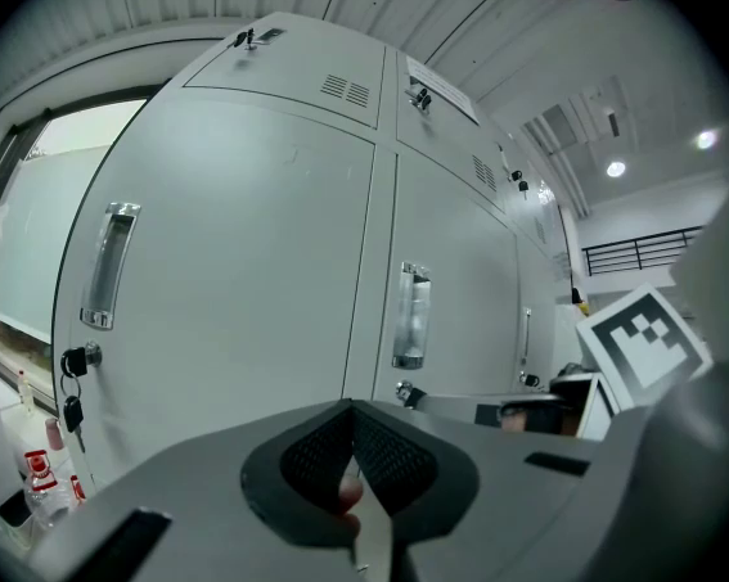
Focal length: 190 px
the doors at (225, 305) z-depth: 127 millimetres
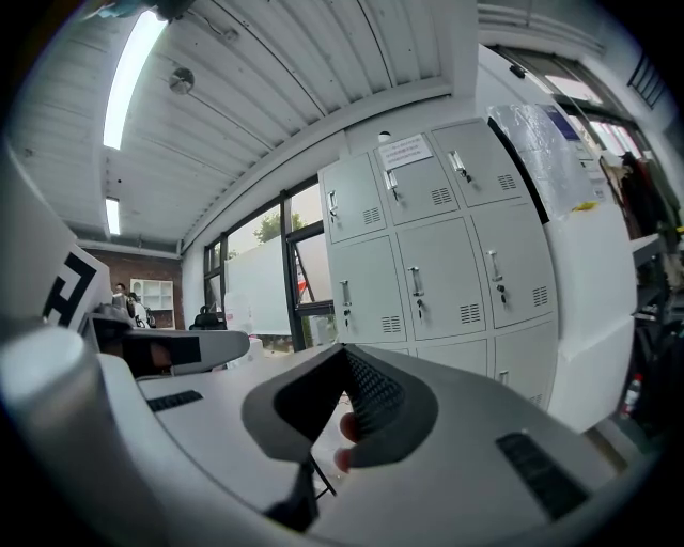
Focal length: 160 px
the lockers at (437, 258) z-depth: 547 millimetres
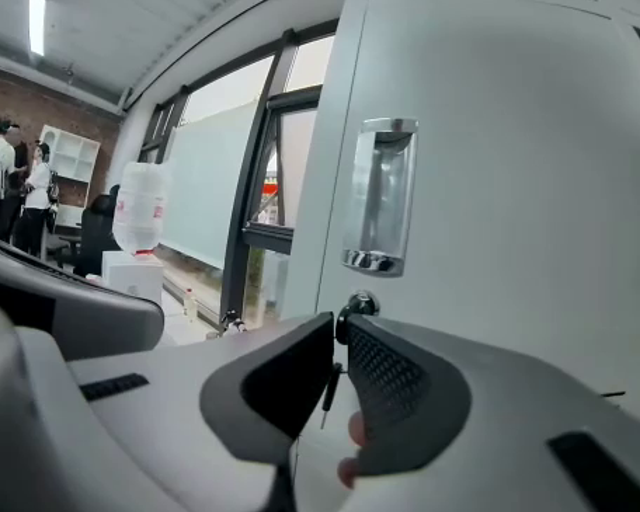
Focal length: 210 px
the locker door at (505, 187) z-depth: 92 millimetres
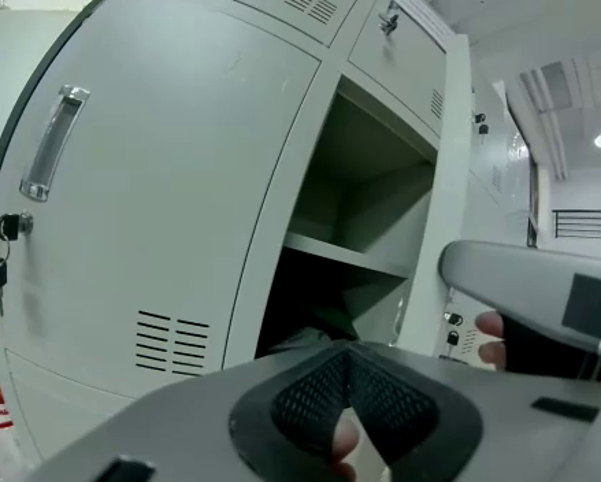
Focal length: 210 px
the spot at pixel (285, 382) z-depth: 67 millimetres
